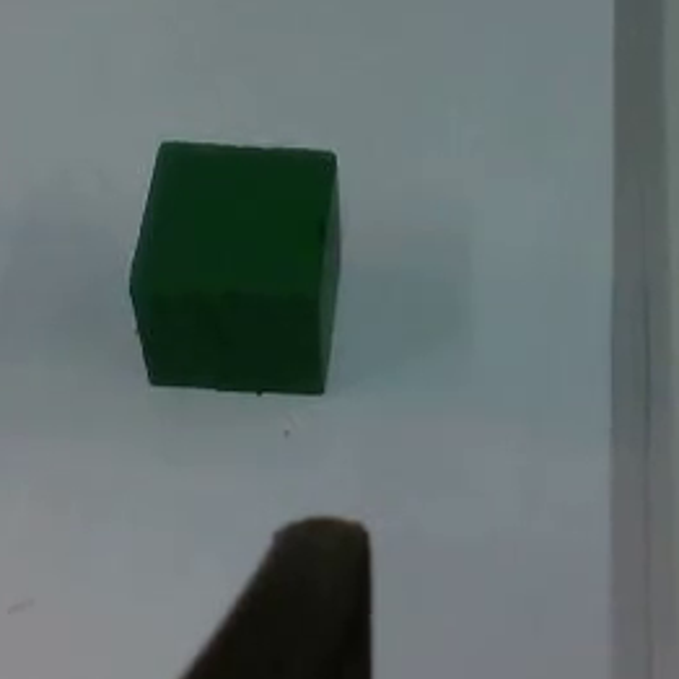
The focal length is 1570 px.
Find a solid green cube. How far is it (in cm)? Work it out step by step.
Position in the image: (239, 242)
Opposite edges: (227, 390), (242, 149)
Span in pixels = √((242 - 227)² + (390 - 149)²) = 241 px
Real span ≈ 6.6 cm
Depth = focal length × real span / span in pixels = 1570 × 6.6 / 241 = 43.0 cm
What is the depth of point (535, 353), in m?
0.44
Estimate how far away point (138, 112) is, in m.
0.50
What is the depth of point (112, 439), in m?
0.43
